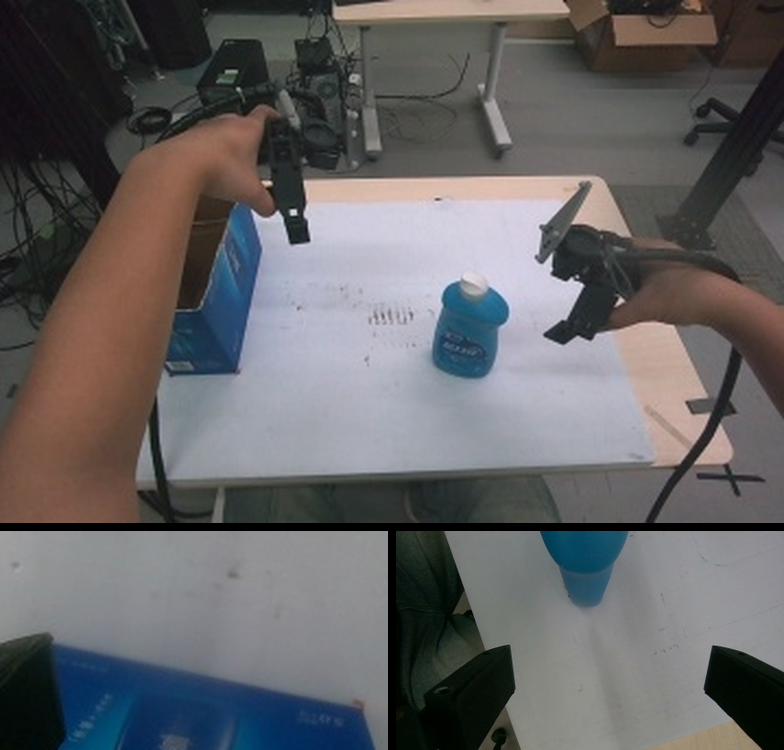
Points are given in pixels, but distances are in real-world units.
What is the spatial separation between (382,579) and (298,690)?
0.100m

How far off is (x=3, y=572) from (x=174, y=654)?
0.135 metres

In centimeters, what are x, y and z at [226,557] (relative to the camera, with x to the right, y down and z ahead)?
(2.3, -5.6, 31.5)

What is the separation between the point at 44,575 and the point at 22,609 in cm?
3.3

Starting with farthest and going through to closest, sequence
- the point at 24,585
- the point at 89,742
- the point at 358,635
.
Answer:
the point at 24,585, the point at 358,635, the point at 89,742

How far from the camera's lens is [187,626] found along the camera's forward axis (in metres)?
0.337

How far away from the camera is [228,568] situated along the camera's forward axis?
31.7 centimetres

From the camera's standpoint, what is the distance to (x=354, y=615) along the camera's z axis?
314mm

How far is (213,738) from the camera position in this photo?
274 mm

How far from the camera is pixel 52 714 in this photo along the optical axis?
93 mm

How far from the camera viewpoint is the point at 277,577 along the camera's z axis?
0.314 meters

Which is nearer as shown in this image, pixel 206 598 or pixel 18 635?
pixel 206 598

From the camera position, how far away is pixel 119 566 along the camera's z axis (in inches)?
12.97

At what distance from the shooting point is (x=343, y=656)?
12.84 inches

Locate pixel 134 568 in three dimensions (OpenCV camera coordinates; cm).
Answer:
(-4.0, -5.0, 32.8)

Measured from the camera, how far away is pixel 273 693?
0.341m

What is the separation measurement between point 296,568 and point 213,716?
11.3cm

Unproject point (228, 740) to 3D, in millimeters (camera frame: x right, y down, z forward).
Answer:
(21, 59, 275)

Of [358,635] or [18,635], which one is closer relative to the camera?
[358,635]

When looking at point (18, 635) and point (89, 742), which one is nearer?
point (89, 742)

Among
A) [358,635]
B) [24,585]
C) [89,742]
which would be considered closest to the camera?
[89,742]

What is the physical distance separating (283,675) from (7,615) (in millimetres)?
208

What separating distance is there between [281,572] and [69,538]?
147mm
